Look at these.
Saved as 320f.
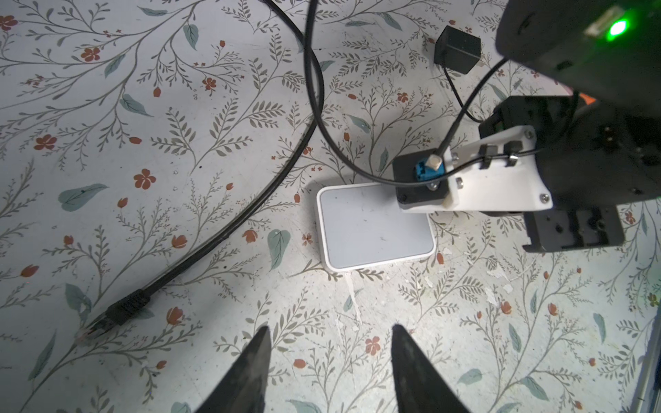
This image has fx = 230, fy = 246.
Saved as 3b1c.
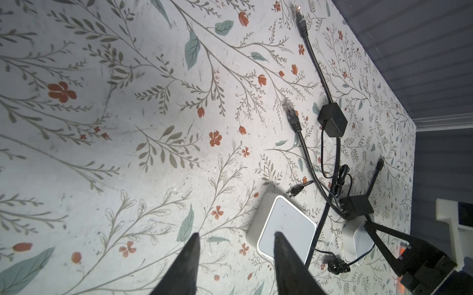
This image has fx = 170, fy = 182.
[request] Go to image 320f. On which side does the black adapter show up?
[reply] right
